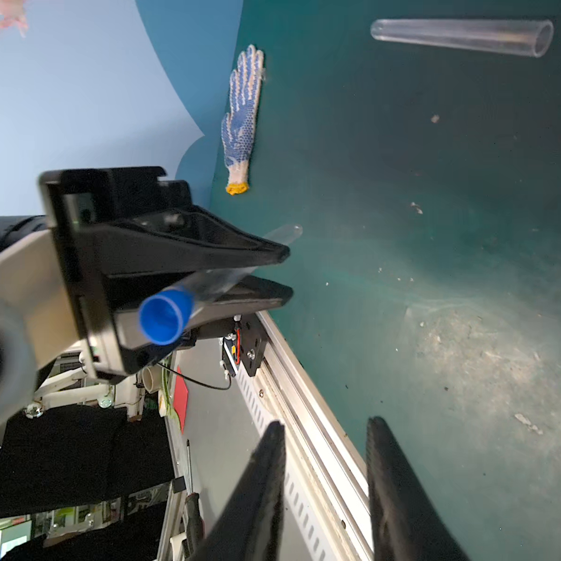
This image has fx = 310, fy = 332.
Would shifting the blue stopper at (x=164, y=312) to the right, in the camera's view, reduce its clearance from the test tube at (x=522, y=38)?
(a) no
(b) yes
(b)
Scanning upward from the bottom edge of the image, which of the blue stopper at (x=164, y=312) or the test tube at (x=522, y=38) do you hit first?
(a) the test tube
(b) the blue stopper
(b)
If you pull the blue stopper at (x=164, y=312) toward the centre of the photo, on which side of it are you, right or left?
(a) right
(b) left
(a)
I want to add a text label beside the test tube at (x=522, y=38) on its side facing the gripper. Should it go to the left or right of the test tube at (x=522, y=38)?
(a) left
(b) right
(a)
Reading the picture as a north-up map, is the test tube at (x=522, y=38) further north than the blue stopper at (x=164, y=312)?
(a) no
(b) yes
(b)
